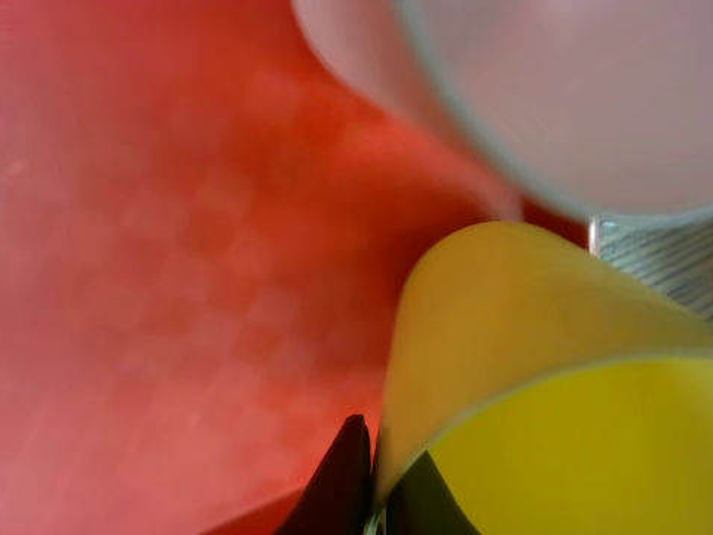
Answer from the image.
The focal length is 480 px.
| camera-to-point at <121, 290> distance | 0.12 meters. |
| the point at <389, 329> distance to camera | 0.15 meters. |
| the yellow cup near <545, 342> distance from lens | 0.06 meters. |
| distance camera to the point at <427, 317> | 0.10 meters. |
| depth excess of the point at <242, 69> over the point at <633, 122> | 0.05 meters. |
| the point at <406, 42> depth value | 0.04 meters. |
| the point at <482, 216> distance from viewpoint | 0.14 meters. |
